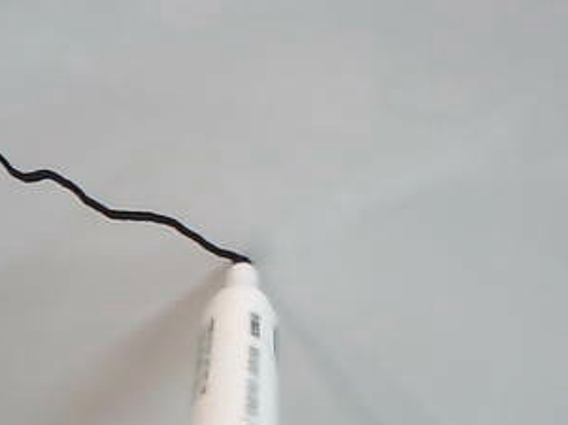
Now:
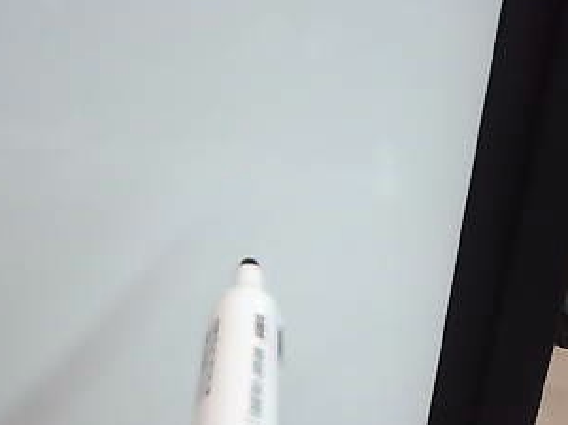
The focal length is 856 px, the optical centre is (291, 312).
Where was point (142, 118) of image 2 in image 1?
out of view
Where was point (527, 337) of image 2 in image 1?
out of view
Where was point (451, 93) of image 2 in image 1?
out of view
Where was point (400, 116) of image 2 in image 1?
out of view
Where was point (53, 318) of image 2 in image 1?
out of view
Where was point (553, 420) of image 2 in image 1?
out of view
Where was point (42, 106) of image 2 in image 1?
out of view
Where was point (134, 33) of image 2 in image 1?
out of view
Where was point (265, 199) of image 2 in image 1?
out of view
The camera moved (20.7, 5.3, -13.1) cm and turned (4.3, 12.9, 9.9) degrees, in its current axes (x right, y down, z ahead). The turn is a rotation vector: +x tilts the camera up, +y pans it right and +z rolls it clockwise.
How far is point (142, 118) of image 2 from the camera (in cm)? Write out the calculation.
Same point in image 1: out of view, so can't triangulate
Estimated depth ≈ 29.0 cm
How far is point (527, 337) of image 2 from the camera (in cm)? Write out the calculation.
Same point in image 1: out of view, so can't triangulate
Estimated depth ≈ 29.9 cm
